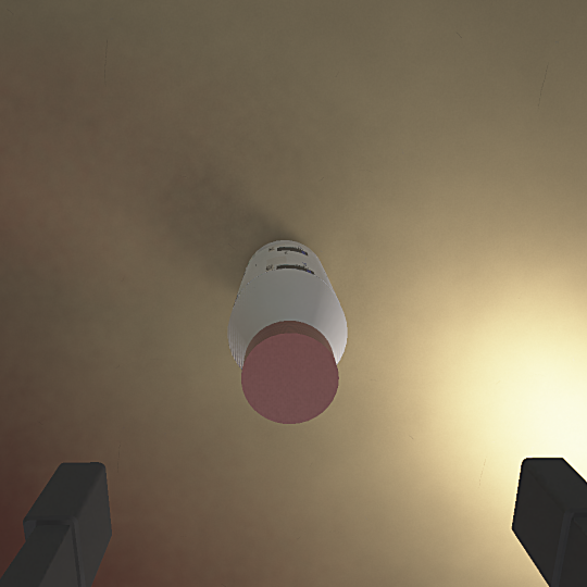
Which is closer to your fingertips, the bottle @ (288, 347) or point (444, 297)? Answer in a sentence.
Of the bottle @ (288, 347) and point (444, 297), the manipulator's fingertips sit nearer to the bottle @ (288, 347).
